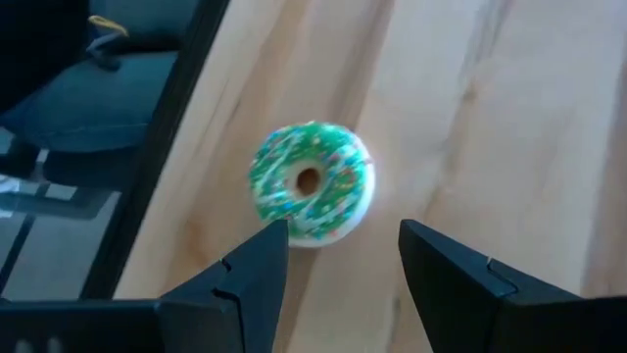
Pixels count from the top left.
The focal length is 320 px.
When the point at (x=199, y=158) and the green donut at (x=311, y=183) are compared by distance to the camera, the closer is the green donut at (x=311, y=183).
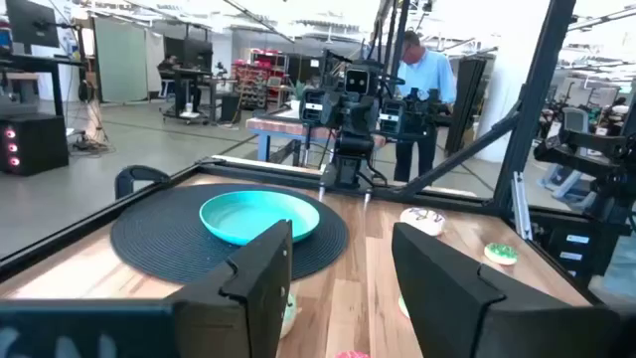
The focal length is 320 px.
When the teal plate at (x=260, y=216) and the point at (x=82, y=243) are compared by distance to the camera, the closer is the point at (x=82, y=243).
